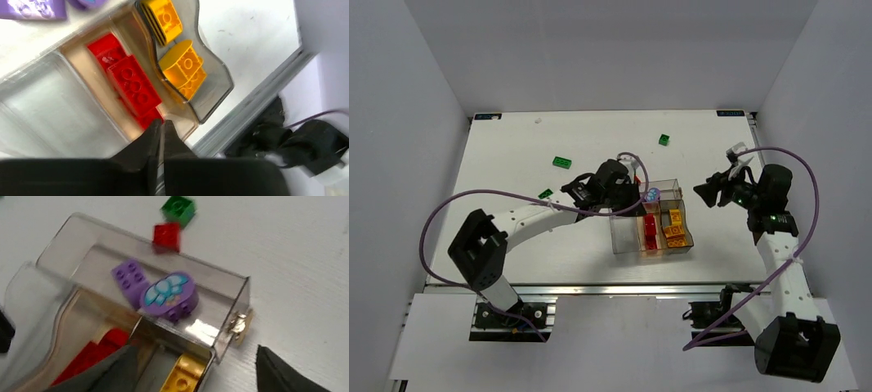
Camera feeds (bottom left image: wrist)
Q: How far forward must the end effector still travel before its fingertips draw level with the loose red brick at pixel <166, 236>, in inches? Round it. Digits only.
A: 10
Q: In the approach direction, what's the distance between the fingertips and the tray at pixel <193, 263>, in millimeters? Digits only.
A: 184
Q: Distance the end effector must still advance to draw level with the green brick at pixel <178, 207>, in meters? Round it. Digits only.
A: 0.30
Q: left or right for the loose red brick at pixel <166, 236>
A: left
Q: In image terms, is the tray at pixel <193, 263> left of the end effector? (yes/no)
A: Yes.
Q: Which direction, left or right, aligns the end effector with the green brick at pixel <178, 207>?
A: left
